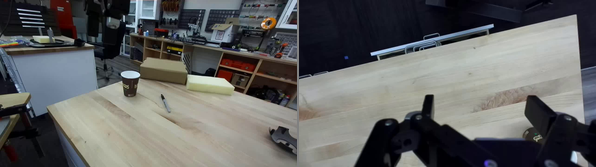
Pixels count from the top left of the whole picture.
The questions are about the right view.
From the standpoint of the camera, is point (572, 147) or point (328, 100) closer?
point (572, 147)

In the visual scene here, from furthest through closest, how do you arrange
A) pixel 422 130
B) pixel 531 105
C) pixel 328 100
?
pixel 328 100, pixel 531 105, pixel 422 130

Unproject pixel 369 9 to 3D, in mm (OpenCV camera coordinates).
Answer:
(-574, -540, 1239)

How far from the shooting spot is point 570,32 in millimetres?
427

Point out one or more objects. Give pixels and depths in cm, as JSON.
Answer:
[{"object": "cup", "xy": [531, 134], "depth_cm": 46.6}]

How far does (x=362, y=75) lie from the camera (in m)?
0.443

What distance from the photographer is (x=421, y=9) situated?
4.088ft

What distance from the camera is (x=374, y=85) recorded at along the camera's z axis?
44.8 cm

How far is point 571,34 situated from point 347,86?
59.0 cm

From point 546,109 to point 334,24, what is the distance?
151.7 cm

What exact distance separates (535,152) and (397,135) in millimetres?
79

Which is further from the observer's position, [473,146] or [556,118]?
[556,118]

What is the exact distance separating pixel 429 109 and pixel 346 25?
142.5 cm

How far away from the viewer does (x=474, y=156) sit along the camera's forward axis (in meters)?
0.073

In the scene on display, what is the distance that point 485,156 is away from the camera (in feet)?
0.239

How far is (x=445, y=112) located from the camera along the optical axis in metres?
0.465

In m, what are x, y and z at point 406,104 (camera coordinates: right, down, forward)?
(-0.112, 0.056, 0.459)

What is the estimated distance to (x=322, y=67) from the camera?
4.305ft
